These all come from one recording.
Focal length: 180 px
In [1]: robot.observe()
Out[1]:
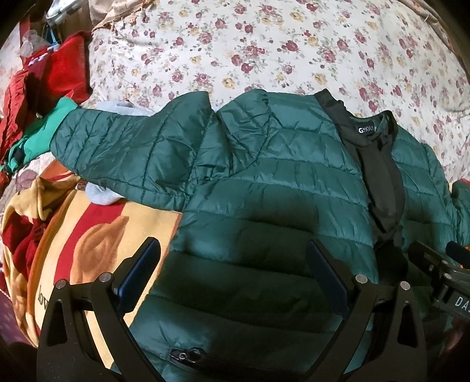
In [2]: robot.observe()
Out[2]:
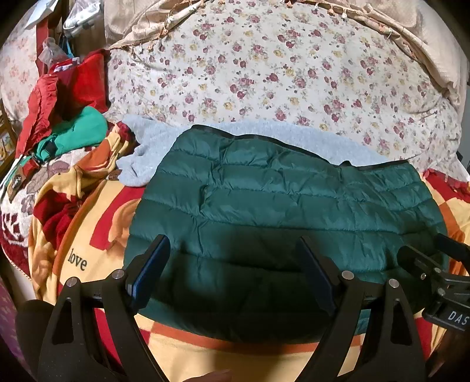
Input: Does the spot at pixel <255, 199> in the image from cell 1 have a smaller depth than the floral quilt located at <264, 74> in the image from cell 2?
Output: Yes
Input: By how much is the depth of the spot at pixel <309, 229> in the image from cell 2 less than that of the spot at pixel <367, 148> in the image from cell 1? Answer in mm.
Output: 56 mm
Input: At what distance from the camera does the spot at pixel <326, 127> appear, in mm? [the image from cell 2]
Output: About 401 mm
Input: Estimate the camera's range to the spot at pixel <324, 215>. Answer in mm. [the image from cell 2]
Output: About 152 mm
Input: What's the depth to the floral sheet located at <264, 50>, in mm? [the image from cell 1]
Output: About 259 mm
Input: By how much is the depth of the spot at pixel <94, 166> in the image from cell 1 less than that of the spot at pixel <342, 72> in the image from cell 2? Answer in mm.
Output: 121 mm
